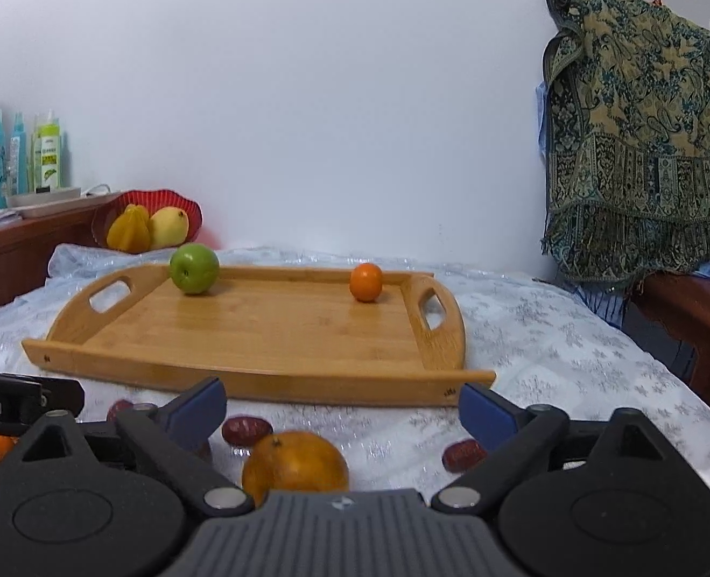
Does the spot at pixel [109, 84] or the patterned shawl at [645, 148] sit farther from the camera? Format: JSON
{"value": "spot at pixel [109, 84]"}
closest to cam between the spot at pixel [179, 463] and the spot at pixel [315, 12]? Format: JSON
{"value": "spot at pixel [179, 463]"}
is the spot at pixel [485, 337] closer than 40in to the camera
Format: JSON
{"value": true}
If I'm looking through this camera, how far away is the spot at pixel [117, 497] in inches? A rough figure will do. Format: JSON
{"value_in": 2}
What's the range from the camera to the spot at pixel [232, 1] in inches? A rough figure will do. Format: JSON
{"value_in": 26}
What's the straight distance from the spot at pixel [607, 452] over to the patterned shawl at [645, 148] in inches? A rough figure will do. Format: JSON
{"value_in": 33}
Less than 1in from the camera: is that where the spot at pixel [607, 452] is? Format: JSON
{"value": false}
